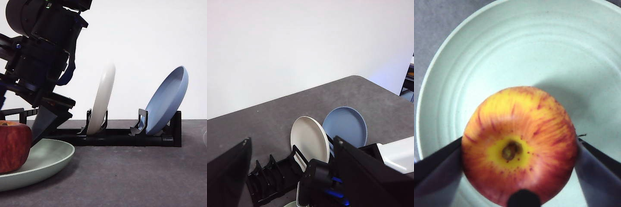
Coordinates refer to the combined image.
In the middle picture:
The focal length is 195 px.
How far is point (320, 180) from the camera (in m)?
0.37
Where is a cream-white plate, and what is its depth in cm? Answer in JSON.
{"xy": [309, 139], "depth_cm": 68.5}
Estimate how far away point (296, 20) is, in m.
0.90
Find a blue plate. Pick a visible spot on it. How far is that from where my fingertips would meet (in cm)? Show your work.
Where the fingertips would meet: at (292, 143), depth ~ 13.3 cm
Blue plate: at (346, 127), depth ~ 73.3 cm
Ahead = object depth - fingertip depth = 73.3 - 13.3 = 60.0 cm
Right of the fingertips ~ 19.8 cm
Down from the fingertips ~ 6.0 cm
Straight-line distance = sqrt(ahead**2 + right**2 + down**2) = sqrt(60.0**2 + 19.8**2 + 6.0**2) = 63.5 cm
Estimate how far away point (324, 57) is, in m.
1.09
